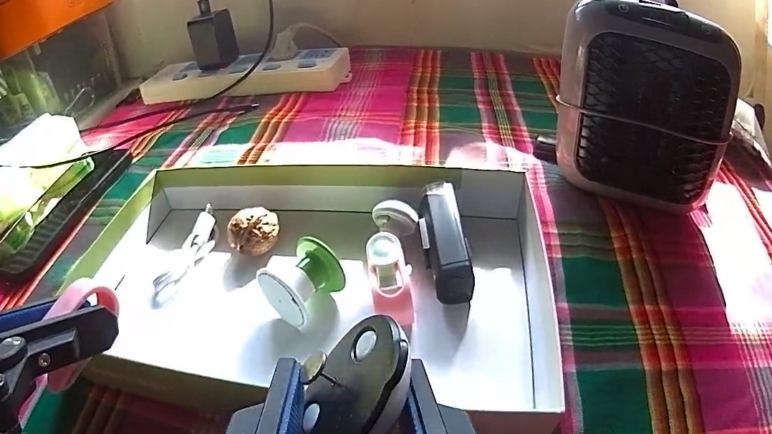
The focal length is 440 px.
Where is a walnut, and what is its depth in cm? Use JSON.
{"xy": [254, 228], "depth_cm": 24.4}
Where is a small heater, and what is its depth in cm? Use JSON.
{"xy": [648, 89], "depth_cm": 19.5}
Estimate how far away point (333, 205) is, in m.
0.274
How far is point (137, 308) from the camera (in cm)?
23.7
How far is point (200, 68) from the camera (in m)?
0.470
